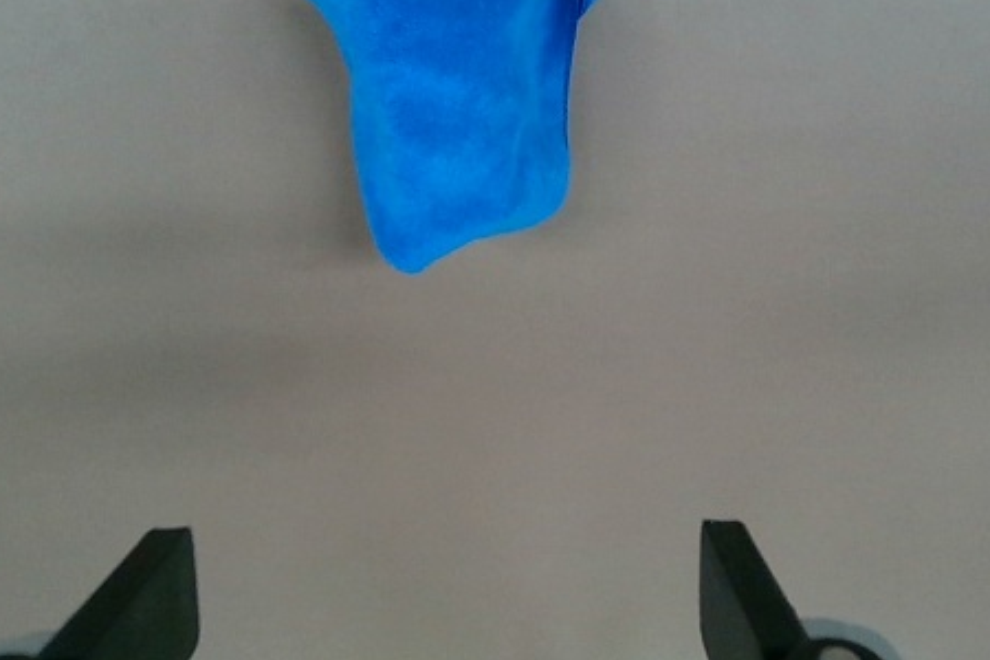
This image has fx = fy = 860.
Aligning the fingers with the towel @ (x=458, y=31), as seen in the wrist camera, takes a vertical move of 13.0 cm up.
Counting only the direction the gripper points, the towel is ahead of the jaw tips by 26.8 cm.
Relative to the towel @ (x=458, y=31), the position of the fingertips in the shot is lower.
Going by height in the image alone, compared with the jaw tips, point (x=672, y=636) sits lower.
